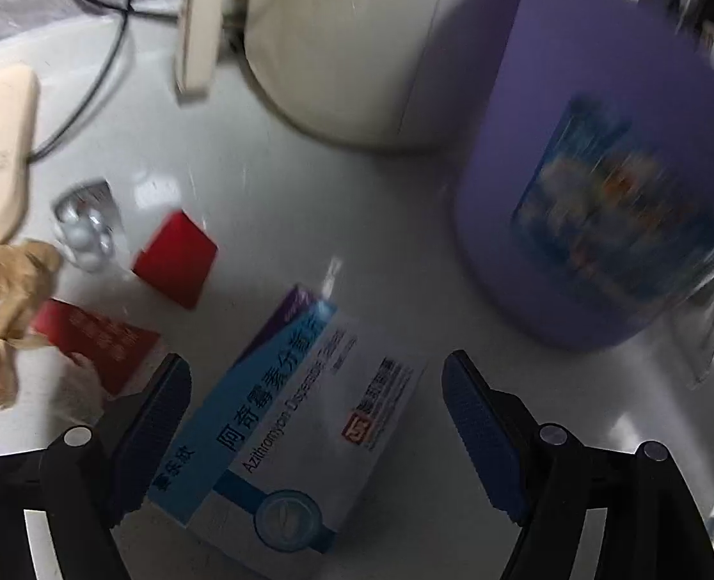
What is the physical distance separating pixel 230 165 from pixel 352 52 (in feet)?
0.331

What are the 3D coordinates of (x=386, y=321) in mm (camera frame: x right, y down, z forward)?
(14, 15, 189)

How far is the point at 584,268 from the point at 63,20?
42.8 cm

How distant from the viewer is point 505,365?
0.191 meters

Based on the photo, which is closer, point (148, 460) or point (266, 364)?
point (148, 460)

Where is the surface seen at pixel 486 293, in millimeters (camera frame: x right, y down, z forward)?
(73, 3, 214)

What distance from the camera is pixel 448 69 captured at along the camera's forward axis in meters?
0.204

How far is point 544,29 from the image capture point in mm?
112

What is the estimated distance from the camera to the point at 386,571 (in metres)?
0.125

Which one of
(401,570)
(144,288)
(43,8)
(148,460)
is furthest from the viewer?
(43,8)

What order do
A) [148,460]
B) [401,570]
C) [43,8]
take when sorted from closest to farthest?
1. [148,460]
2. [401,570]
3. [43,8]

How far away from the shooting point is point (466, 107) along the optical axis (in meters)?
0.239

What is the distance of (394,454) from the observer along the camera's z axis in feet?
0.505

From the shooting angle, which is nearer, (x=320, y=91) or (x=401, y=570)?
(x=401, y=570)

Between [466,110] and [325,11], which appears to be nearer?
[325,11]

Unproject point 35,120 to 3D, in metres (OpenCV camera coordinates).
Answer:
(-0.243, -0.126, 0.204)

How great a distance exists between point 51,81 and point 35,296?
0.259 meters

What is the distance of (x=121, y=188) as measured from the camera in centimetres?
19.5

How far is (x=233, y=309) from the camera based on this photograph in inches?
6.80

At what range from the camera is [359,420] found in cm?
15.3

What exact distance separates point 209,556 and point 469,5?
285 millimetres

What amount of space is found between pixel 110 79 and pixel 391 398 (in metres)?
0.331

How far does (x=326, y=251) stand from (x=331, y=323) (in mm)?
46
